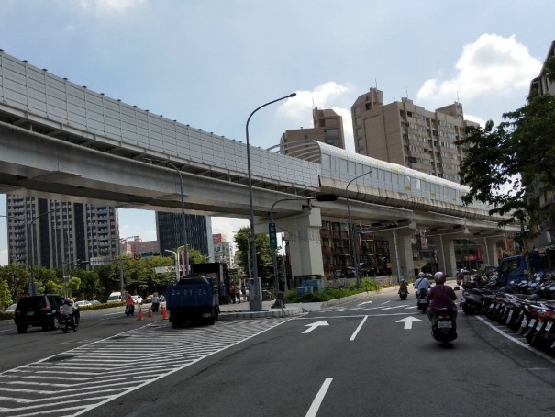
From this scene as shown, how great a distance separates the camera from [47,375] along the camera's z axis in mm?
11466

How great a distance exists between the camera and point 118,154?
1126 inches

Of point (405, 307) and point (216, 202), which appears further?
point (216, 202)

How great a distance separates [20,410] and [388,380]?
18.5ft

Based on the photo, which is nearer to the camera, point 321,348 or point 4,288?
point 321,348

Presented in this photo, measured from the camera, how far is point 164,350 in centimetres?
1496

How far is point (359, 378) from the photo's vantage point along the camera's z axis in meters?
8.88

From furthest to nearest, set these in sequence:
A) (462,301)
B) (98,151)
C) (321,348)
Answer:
(98,151) → (462,301) → (321,348)

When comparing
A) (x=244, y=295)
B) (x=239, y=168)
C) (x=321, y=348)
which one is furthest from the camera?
(x=244, y=295)

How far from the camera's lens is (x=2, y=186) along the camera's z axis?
85.7ft

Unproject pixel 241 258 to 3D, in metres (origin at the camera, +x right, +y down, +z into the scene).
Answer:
(-5.11, 7.12, 77.94)

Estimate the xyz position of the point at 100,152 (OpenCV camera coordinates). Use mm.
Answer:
(-8646, -2751, 26587)

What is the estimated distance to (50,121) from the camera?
23.1 meters

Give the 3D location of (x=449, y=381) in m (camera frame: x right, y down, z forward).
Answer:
(2.58, 2.61, 8.34)

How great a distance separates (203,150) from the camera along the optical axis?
34027mm

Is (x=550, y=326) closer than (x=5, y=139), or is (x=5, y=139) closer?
(x=550, y=326)

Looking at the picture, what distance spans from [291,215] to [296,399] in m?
40.6

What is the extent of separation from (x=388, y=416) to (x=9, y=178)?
78.5ft

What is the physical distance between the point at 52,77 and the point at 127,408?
19.8 meters

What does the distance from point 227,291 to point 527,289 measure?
92.0ft

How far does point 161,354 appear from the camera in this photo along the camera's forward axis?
14.1 meters

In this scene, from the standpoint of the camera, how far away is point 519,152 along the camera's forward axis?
72.9 ft

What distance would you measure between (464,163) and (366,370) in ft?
55.3
